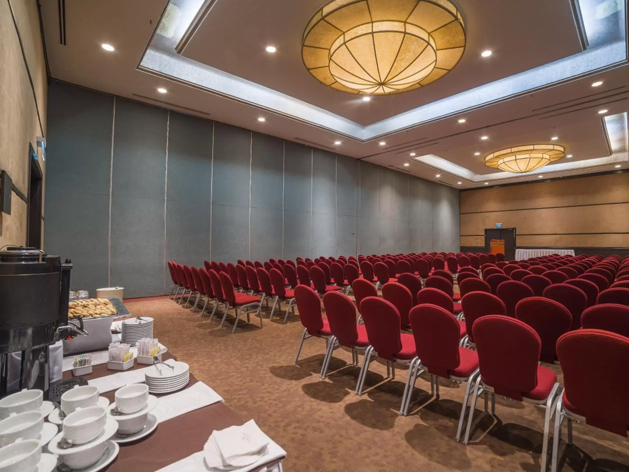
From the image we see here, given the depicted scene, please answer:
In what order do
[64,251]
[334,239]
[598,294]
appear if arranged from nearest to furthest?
[598,294], [64,251], [334,239]

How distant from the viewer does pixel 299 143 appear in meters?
11.7

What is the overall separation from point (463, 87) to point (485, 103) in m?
0.73

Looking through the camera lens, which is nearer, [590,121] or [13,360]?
[13,360]

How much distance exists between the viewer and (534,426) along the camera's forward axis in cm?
252

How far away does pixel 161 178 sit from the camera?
8774mm

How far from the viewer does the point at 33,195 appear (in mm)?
5583

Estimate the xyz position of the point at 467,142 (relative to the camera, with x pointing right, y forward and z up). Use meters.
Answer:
(5.28, 11.07, 3.19)

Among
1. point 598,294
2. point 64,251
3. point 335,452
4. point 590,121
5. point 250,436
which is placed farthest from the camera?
point 590,121

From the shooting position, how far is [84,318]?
2.07 metres

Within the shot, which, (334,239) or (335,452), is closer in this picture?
(335,452)

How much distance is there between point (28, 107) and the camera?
404 centimetres

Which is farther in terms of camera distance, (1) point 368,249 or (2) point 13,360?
(1) point 368,249

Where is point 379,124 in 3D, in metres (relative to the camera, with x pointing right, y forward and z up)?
(2.14, 10.72, 3.62)

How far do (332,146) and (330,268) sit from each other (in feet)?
18.7

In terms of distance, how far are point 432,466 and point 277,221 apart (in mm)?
9351

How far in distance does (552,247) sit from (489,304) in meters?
16.5

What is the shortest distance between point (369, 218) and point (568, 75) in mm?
8590

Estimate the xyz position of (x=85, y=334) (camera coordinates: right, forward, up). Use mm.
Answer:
(-982, 1483, -424)

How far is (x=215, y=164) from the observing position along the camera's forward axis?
383 inches

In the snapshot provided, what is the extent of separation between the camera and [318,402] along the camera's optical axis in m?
2.98

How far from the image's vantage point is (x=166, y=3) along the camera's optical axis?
5078 millimetres

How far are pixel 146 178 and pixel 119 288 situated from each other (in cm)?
300
